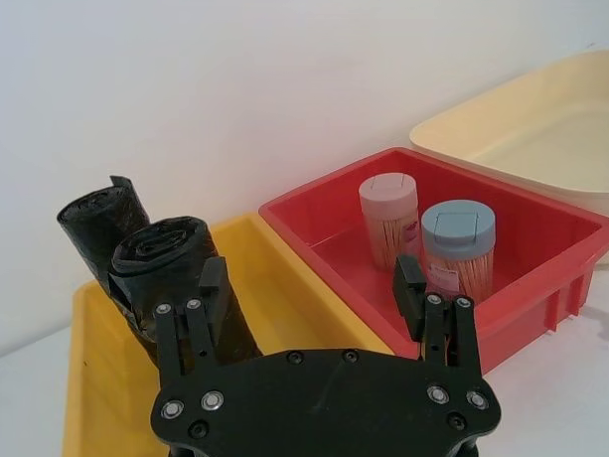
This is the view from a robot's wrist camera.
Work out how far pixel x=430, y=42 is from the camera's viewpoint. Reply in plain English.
Looks like 19.7 inches.
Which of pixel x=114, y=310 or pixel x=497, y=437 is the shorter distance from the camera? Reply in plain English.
That's pixel x=497, y=437.
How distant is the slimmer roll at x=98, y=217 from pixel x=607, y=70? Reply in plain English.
The distance is about 25.1 inches.
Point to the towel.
I don't see the towel anywhere in the frame.
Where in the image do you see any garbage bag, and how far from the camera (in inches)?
x=172, y=262, 6.6 inches
